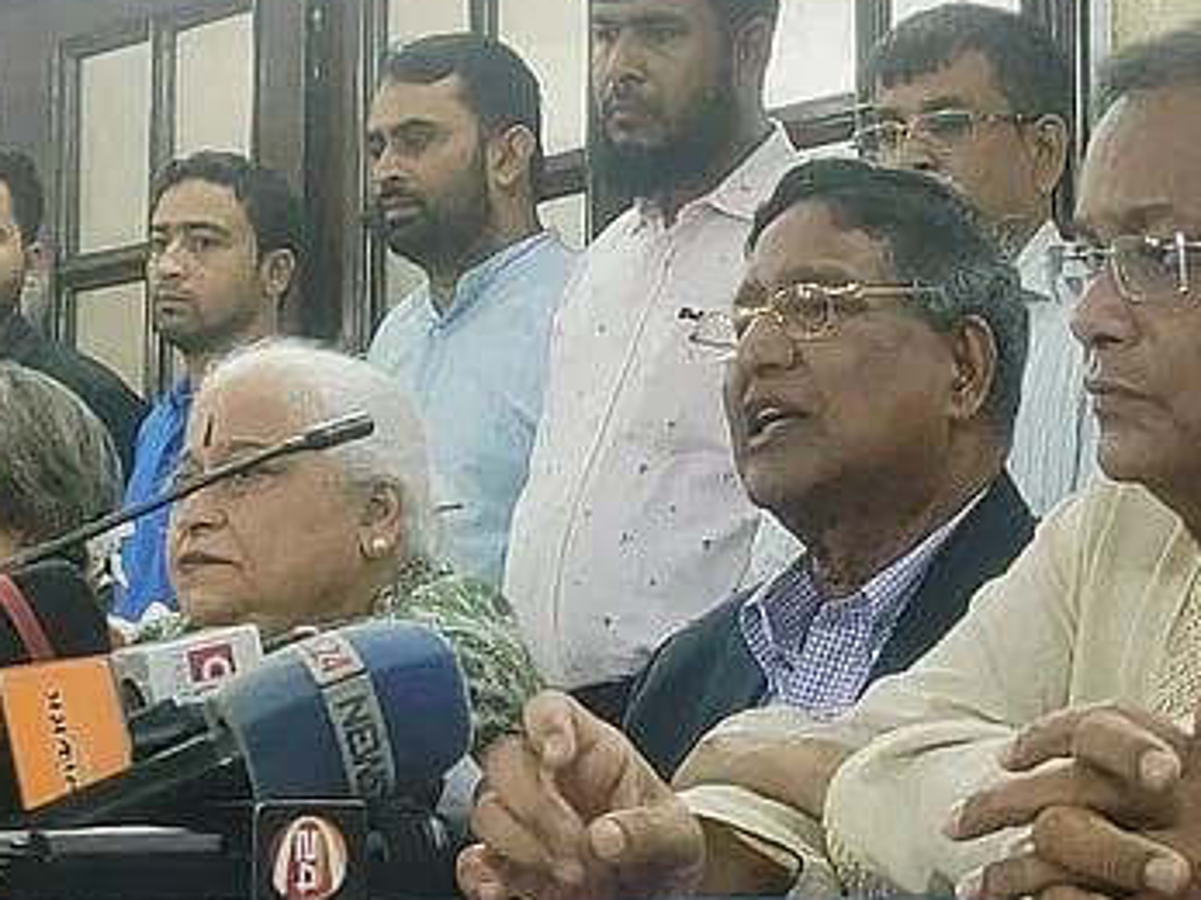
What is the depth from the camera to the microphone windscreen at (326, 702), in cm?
210.5
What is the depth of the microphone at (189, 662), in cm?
220.3
